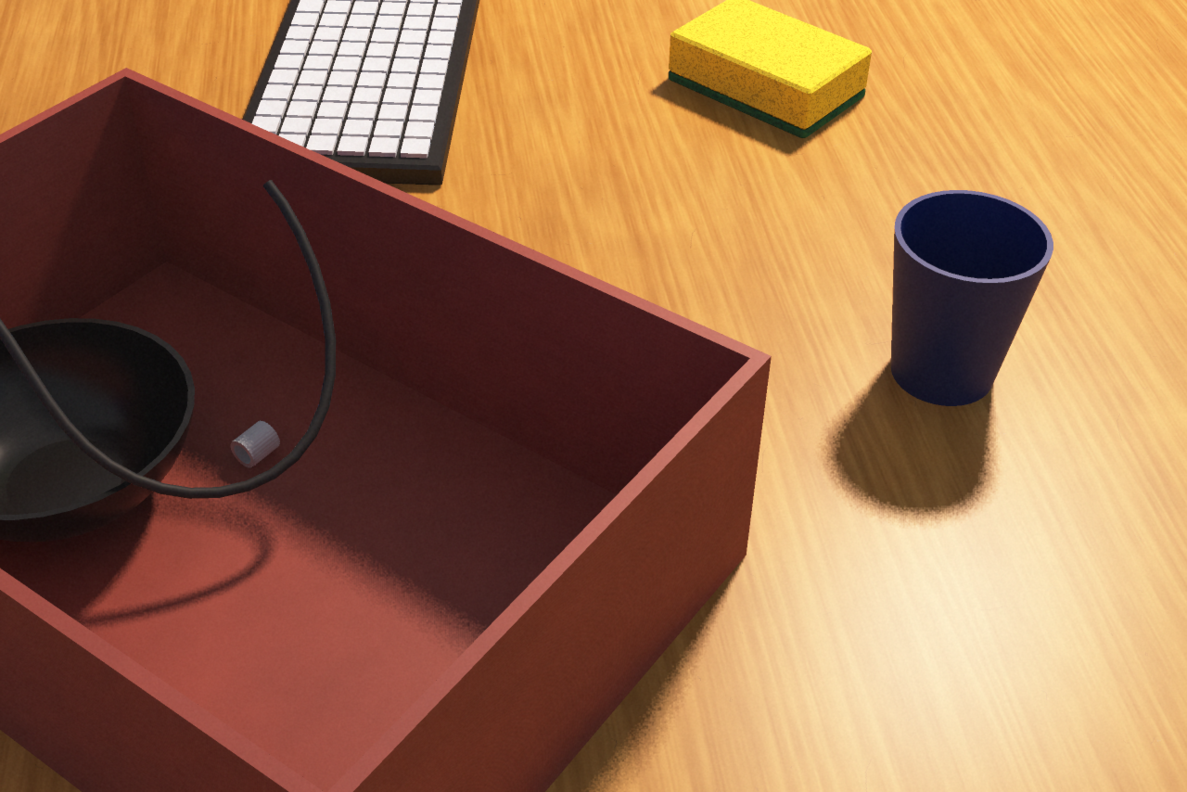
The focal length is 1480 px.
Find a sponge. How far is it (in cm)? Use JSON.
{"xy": [769, 66], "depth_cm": 93.5}
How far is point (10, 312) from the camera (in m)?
0.751
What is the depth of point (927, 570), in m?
0.673
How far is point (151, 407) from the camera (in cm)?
71.5
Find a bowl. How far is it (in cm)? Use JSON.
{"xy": [107, 404], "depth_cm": 72.4}
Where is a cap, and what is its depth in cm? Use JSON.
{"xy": [255, 444], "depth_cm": 70.3}
